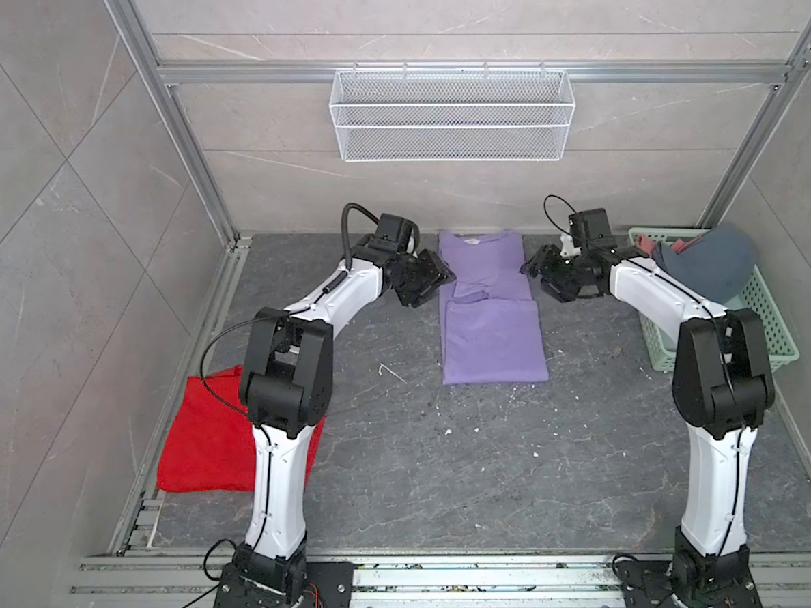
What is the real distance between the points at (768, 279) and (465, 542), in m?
0.805
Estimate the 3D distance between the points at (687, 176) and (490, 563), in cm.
90.9
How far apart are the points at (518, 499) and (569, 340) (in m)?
0.341
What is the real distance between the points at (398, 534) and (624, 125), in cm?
89.2
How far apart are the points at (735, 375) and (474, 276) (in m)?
0.630
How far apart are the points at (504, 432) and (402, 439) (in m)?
0.187
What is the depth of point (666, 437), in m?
0.908
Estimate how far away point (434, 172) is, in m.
1.133
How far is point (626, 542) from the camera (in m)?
0.797
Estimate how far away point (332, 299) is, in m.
0.639
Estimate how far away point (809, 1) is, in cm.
85.8
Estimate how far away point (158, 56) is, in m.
0.916
